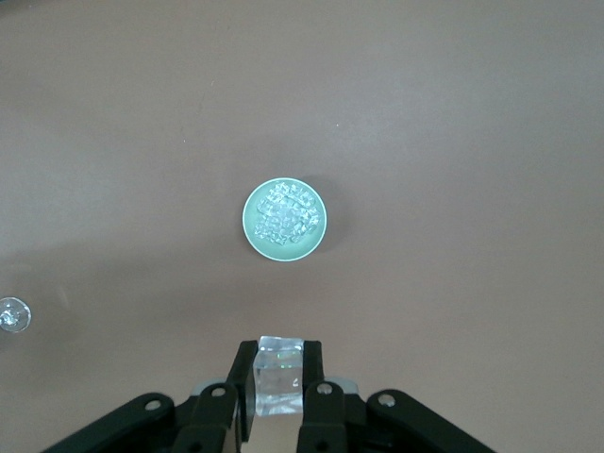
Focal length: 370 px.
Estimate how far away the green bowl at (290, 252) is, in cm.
60.6
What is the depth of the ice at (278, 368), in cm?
14.9
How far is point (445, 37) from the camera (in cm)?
58.1
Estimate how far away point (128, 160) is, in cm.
63.4
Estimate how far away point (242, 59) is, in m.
0.601
